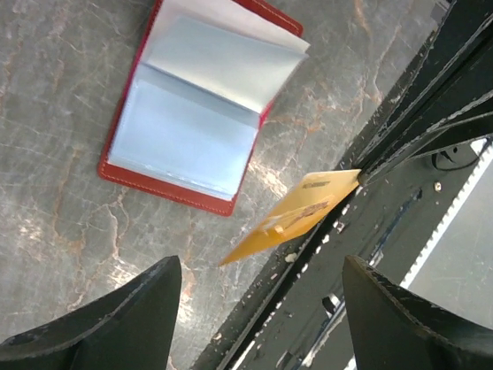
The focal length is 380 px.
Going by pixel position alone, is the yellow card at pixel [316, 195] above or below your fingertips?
Above.
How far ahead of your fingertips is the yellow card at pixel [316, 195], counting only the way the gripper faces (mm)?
23 mm.
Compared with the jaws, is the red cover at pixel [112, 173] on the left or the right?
Left.
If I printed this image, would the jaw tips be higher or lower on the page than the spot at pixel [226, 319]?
Higher.
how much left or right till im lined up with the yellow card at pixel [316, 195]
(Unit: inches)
1 in right.
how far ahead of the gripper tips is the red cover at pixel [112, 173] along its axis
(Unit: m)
0.11 m.
